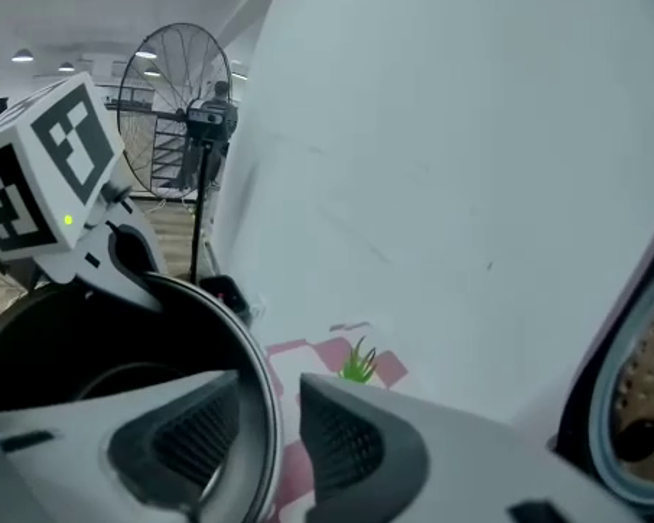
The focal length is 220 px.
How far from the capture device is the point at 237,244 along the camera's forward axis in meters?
1.134

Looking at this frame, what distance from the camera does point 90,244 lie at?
0.093m

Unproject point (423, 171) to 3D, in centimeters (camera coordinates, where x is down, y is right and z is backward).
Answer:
(-17.9, 19.9, -42.5)

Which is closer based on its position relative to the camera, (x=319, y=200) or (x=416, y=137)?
(x=416, y=137)

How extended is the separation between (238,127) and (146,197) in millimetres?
1776

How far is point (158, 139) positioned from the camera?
175.5cm

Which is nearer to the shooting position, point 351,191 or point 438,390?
point 438,390

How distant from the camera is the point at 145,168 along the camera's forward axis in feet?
5.795

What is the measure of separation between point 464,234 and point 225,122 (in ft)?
2.936

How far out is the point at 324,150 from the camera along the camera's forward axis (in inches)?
24.82

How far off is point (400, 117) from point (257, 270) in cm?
78.1

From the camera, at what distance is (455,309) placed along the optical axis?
1.252ft

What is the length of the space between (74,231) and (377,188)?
52.9cm

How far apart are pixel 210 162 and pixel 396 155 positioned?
2.671 ft

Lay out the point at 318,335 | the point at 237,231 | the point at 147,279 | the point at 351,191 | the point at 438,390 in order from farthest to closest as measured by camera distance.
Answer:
the point at 237,231 → the point at 318,335 → the point at 351,191 → the point at 438,390 → the point at 147,279

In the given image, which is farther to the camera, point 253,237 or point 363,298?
point 253,237

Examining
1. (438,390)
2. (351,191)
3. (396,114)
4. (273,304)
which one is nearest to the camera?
(438,390)

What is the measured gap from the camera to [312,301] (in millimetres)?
665

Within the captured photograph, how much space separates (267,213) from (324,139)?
1.287ft

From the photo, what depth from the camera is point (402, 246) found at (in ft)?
1.524

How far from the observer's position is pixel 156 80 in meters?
2.841

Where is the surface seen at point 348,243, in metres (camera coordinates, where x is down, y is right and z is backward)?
(-0.046, 0.056, -0.568)

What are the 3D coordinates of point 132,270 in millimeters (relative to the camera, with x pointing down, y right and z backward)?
(8, -179, -150)
